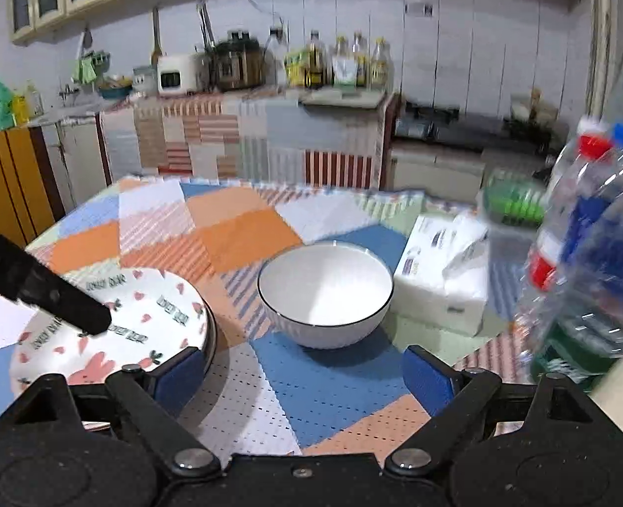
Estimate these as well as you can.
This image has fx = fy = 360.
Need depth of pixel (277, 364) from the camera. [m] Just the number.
0.316
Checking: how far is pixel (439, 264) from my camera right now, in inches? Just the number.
13.5
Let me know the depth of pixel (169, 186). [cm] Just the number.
66.5
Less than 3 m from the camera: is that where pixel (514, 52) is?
Yep.
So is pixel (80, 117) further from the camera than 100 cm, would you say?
Yep.
